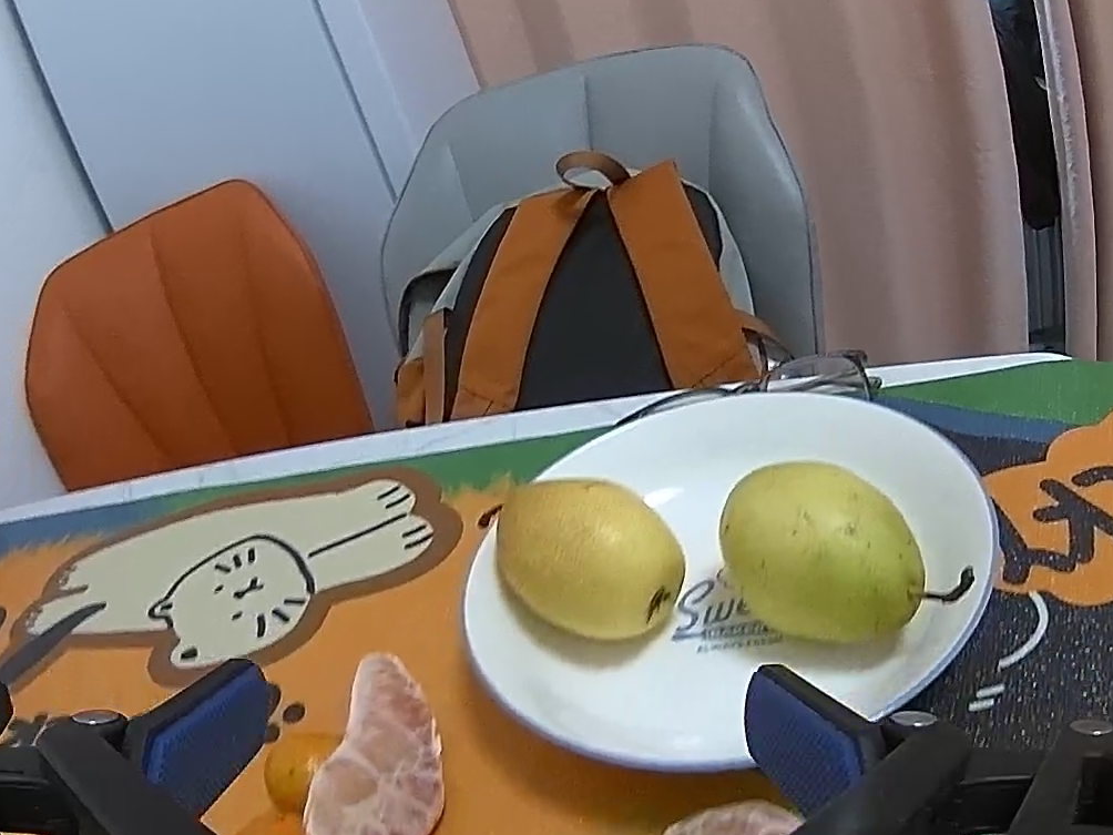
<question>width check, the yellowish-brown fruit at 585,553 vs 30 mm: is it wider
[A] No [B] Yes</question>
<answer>B</answer>
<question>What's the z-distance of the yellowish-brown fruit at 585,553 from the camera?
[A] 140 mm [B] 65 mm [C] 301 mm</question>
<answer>C</answer>
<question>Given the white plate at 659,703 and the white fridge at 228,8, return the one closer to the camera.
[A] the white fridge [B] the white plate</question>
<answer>B</answer>
